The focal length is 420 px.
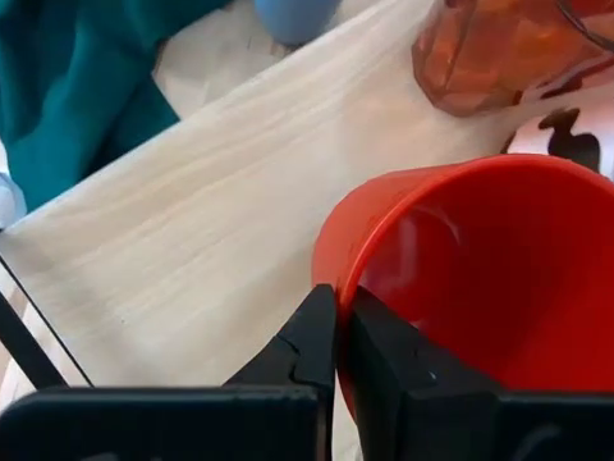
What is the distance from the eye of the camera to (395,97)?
0.741ft

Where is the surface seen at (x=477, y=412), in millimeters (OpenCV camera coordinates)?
(17, 18, 40)

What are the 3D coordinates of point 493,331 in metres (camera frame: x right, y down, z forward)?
(0.067, 0.036, 0.147)

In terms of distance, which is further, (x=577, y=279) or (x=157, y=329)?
(x=157, y=329)

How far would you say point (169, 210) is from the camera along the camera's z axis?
0.668ft

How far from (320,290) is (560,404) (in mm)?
67

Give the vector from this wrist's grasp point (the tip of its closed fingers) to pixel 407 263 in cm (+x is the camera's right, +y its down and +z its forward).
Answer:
(3.0, -0.7, 5.7)

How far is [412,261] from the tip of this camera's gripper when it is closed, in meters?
0.066

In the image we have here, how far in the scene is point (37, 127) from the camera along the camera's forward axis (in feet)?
1.062

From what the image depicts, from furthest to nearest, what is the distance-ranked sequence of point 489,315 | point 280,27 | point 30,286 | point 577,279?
point 280,27
point 30,286
point 489,315
point 577,279

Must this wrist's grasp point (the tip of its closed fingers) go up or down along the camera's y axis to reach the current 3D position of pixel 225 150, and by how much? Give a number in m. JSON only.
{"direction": "up", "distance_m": 0.060}

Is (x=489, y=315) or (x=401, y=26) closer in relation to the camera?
(x=489, y=315)

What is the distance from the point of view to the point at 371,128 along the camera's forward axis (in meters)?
0.224

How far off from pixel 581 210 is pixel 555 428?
0.316 feet

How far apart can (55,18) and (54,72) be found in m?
0.038

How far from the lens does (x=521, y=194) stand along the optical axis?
0.123 m

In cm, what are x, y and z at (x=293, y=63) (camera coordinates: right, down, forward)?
(-0.7, -8.7, 21.7)

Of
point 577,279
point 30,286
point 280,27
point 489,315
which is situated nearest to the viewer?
point 577,279

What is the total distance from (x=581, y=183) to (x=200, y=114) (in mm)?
169

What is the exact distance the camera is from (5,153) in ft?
1.060

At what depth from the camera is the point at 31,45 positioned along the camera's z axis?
0.311m

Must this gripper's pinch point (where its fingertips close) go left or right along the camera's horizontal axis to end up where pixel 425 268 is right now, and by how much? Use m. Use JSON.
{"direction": "right", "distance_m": 0.037}

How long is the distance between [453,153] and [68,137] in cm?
27.6

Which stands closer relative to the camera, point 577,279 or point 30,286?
point 577,279

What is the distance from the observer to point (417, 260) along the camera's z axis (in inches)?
6.54

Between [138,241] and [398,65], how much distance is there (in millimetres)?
164

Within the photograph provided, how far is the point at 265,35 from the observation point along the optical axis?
13.95 inches
